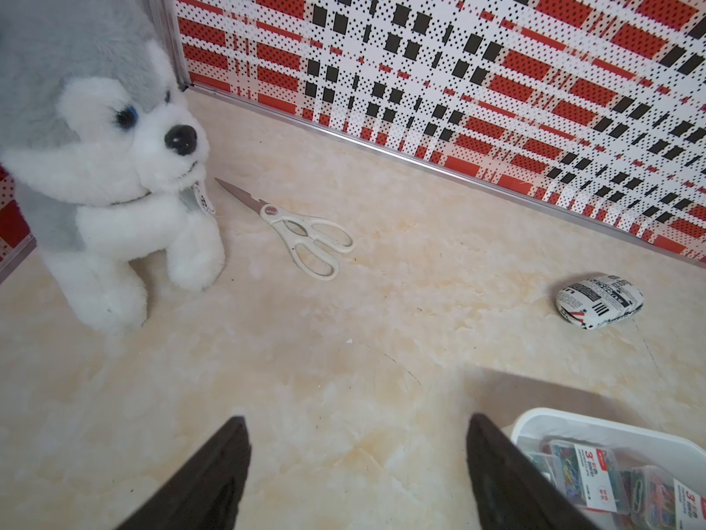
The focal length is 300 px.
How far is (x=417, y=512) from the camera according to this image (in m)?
0.259

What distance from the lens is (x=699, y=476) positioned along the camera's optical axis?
0.297 m

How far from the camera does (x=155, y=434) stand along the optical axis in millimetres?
243

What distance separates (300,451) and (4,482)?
0.203 metres

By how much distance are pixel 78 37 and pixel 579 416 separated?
1.425ft

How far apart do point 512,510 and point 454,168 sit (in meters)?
0.588

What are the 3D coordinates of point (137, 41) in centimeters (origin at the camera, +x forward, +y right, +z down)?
(16.5, -12.0, -11.6)

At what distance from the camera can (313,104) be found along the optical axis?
0.519 metres

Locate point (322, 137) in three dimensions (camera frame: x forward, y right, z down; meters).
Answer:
(0.494, -0.050, -0.199)

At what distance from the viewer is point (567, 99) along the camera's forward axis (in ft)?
1.499

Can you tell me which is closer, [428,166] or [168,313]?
[168,313]

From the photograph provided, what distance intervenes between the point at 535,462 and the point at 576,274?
12.18 inches

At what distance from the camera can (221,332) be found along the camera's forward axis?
0.295 m

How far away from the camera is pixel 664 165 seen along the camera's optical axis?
512 mm

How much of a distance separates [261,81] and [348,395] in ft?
1.577

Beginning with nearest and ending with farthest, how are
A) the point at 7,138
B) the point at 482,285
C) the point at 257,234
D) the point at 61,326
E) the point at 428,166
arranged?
the point at 7,138
the point at 61,326
the point at 257,234
the point at 482,285
the point at 428,166

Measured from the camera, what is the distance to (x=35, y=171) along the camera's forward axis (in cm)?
15.9

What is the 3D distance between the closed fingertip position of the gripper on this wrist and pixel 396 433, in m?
0.221

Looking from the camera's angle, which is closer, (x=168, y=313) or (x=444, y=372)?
(x=168, y=313)

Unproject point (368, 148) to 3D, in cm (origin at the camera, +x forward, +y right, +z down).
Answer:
(51.2, 2.8, -18.9)

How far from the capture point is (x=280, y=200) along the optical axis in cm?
39.9

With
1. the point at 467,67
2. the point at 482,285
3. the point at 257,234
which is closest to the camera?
the point at 257,234

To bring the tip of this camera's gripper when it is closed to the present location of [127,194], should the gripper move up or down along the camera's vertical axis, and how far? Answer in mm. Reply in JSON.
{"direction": "up", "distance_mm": 92}

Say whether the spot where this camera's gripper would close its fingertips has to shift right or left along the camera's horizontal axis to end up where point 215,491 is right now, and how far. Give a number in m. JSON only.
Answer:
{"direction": "left", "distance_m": 0.036}

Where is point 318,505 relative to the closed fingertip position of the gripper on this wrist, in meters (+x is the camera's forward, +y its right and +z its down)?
(0.150, -0.030, 0.134)

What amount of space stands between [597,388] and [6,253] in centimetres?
69.1

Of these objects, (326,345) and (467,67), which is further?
(467,67)
